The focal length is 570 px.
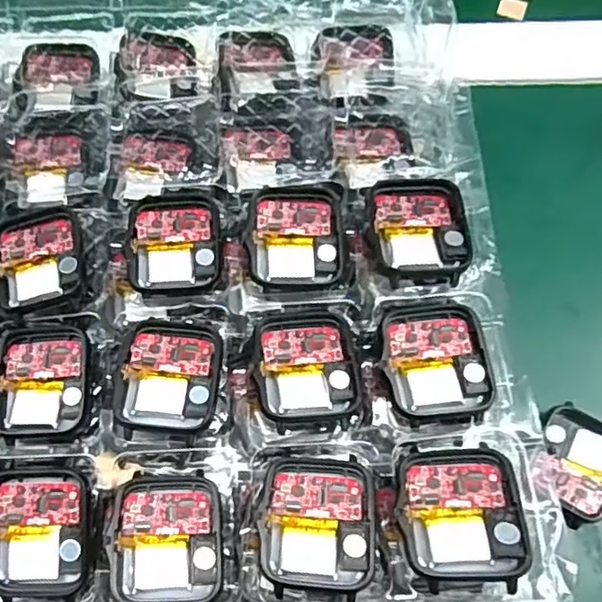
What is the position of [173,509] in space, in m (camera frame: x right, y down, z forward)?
(-0.044, 0.072, 0.186)

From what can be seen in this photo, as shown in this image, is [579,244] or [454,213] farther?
[579,244]

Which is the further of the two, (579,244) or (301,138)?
(579,244)

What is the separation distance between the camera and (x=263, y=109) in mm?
274

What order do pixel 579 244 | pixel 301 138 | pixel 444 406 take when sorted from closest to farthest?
1. pixel 444 406
2. pixel 301 138
3. pixel 579 244

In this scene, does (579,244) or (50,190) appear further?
(579,244)

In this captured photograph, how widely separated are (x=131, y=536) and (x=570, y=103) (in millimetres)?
322

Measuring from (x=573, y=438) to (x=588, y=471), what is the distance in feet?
0.048

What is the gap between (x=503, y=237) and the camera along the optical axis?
310 millimetres

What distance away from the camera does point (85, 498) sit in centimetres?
18.3

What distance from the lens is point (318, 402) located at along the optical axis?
211 millimetres

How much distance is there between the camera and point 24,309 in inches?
8.38

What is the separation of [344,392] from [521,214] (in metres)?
0.160

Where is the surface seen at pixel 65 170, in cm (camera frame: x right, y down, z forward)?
(-10.9, -6.0, 26.0)

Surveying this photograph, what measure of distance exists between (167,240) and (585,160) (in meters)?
0.231

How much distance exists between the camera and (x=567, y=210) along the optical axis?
32.2 centimetres

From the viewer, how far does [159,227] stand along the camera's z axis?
23.6cm

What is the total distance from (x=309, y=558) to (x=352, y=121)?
0.187 meters

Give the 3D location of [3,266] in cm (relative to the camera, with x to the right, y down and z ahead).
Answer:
(-12.0, -1.4, 21.9)

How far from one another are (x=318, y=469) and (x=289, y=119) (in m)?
0.159

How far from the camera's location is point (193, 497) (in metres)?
0.190

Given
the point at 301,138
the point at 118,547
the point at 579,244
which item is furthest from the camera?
the point at 579,244

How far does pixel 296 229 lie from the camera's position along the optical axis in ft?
0.790
